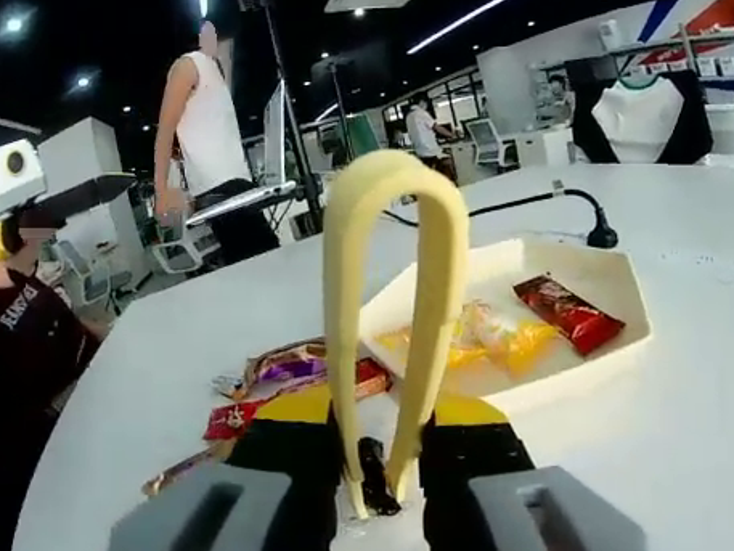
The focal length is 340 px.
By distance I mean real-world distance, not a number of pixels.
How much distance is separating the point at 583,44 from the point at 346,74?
430.0cm

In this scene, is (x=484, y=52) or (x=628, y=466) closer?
(x=628, y=466)

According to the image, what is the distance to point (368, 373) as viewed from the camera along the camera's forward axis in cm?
20.9

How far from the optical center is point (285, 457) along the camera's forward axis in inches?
2.75

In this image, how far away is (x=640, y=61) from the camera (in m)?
2.735

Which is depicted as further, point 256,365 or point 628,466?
point 256,365

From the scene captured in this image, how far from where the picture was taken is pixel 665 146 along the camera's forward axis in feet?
1.923

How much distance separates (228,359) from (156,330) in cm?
19.1

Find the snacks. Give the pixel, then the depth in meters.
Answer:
(281,371), 0.241 meters

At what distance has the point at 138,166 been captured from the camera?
14.574 ft

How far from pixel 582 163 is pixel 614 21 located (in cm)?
451.5

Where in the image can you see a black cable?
(603,236)

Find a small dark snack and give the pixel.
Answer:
(373, 474)

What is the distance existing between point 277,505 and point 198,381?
0.830 ft

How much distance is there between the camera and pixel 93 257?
9.449 ft

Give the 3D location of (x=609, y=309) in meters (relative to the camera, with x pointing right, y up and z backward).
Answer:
(0.168, -0.029, -0.191)

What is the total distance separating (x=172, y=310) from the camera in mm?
461

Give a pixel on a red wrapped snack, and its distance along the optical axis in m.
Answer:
[564, 315], 0.197 m

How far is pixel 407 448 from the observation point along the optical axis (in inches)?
3.61

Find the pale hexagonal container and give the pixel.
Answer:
[598,277]

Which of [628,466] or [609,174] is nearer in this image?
[628,466]

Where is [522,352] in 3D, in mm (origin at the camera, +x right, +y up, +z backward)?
(91, -48, -182)
